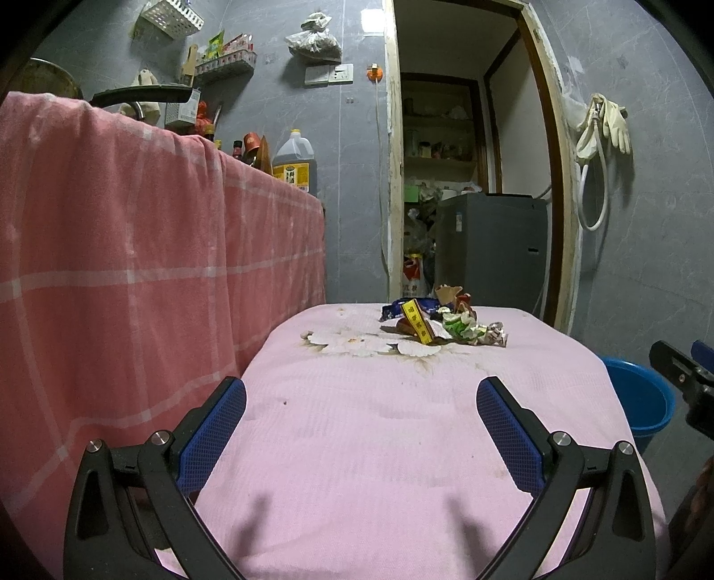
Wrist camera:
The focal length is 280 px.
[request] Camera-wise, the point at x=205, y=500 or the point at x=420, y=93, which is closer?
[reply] the point at x=205, y=500
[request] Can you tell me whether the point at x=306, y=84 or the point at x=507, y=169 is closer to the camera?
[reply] the point at x=306, y=84
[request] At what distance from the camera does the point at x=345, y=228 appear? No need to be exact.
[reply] 34 inches
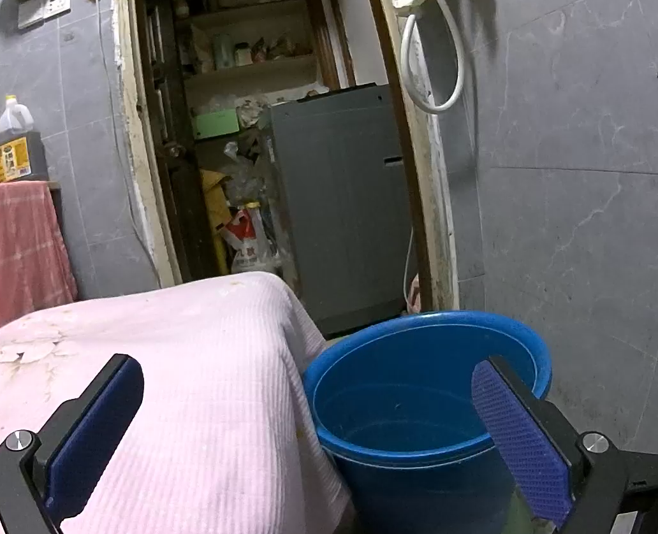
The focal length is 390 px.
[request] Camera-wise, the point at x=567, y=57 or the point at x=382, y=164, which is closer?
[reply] the point at x=567, y=57
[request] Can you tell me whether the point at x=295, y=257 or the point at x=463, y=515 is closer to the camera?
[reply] the point at x=463, y=515
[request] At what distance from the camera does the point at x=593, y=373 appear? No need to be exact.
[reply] 26 inches
